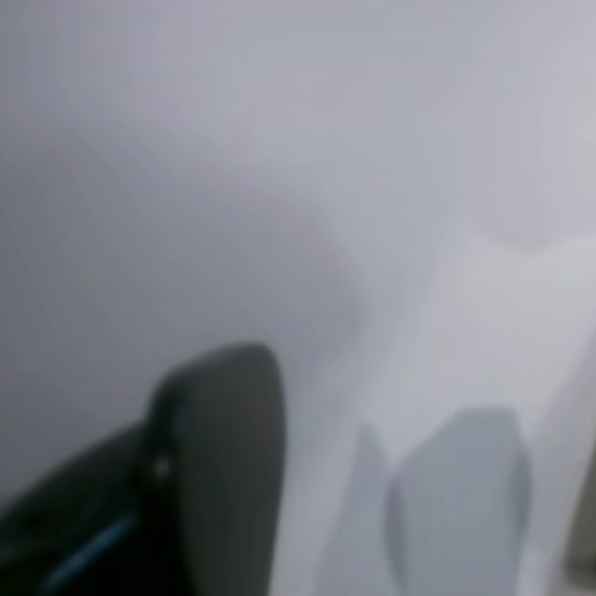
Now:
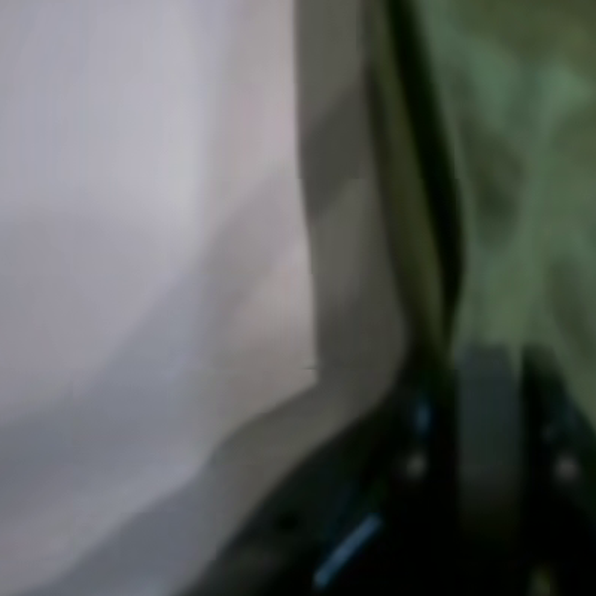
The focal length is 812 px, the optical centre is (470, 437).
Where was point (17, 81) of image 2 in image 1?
[546, 271]
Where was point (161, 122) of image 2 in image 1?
out of view
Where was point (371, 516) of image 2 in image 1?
on the gripper
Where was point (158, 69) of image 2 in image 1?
out of view
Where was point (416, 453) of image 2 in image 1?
on the gripper
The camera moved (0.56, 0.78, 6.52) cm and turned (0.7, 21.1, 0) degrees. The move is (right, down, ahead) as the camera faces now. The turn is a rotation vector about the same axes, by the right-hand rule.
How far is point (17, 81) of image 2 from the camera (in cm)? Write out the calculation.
Same point in image 1: (546, 271)
Lens distortion: small
Without the rotation = (546, 271) rotated by (-0.7, -21.1, 0) degrees = (241, 276)
Shift in x = 241 - 17 = 224 px
Pixels from centre = 241 - 470 = -229 px
Depth = (focal length * move right - pixels from centre * move ahead) / shift = (812 * 0.56 - (-229) * 6.52) / 224 = (454.72 - (-1493.08)) / 224 = 1947.8 / 224 = 8.7 cm
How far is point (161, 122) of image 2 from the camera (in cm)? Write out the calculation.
Same point in image 1: out of view, so can't triangulate
Estimated depth ≈ 9.2 cm
